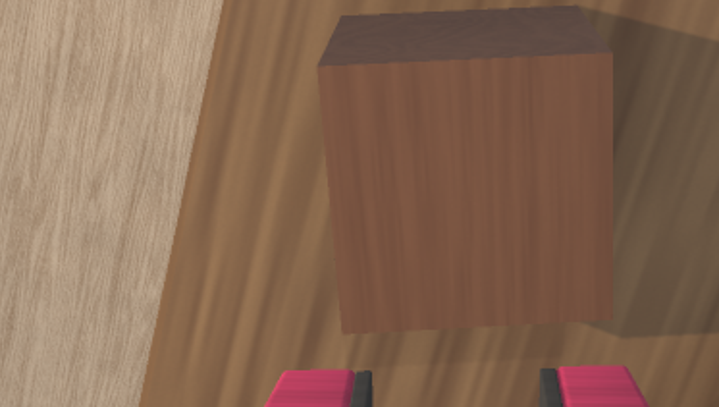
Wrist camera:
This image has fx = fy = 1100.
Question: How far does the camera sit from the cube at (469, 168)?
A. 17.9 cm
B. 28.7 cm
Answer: A.

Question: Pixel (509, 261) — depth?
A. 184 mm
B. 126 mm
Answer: A.

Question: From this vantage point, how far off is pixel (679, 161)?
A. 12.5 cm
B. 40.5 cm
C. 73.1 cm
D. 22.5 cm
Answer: D.

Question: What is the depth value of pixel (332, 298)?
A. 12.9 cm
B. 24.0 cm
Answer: B.

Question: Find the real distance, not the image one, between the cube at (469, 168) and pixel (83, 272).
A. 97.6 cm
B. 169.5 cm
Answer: A.

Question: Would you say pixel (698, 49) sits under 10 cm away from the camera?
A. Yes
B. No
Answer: B.

